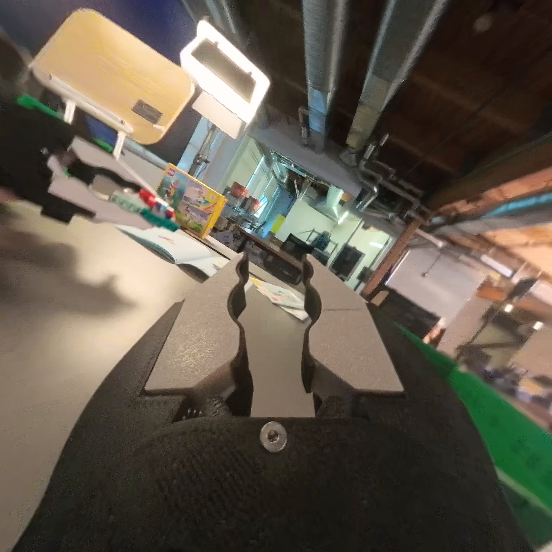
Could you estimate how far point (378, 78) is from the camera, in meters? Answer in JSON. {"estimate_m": 2.51}
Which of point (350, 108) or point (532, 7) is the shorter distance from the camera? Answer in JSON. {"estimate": "point (532, 7)"}
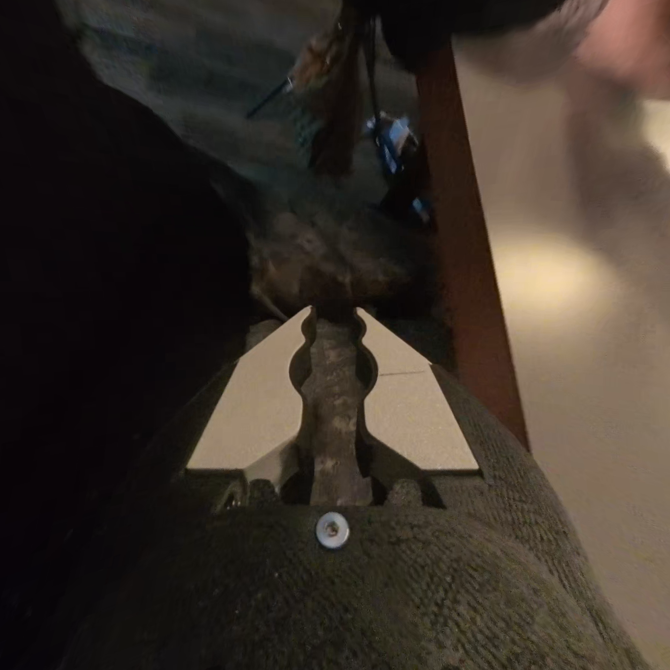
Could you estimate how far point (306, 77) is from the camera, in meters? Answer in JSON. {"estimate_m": 0.62}
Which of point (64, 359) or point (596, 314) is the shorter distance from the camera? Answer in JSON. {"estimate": "point (64, 359)"}
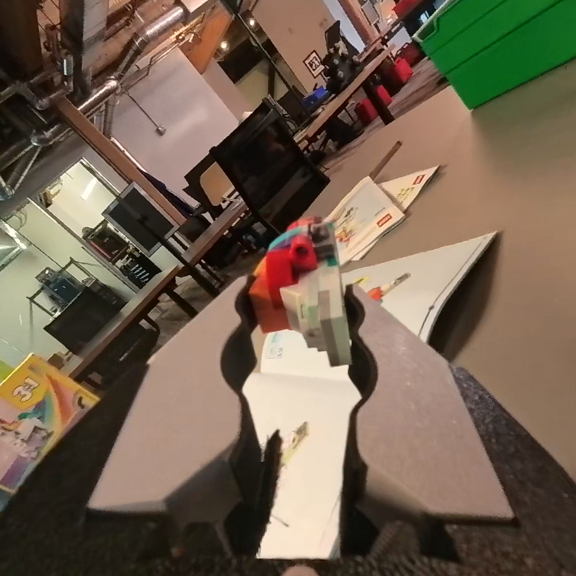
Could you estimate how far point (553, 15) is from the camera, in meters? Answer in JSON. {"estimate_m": 0.35}
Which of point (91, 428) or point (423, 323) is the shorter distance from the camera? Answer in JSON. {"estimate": "point (91, 428)"}
